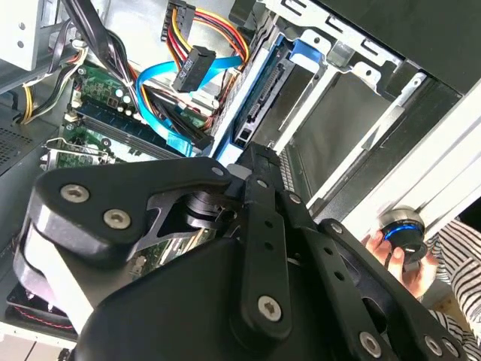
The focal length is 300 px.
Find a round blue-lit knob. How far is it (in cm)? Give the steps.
Pixel: (400, 232)
Opposite edges: (395, 208), (416, 262)
Size in pixels = sqrt((416 - 395)**2 + (262 - 208)**2) = 58 px
Real size ~ 7.7 cm
Depth = focal length * real size / size in pixels = 300 * 7.7 / 58 = 39.8 cm
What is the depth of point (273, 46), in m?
0.175
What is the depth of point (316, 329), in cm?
7.2
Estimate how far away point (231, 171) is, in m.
0.123
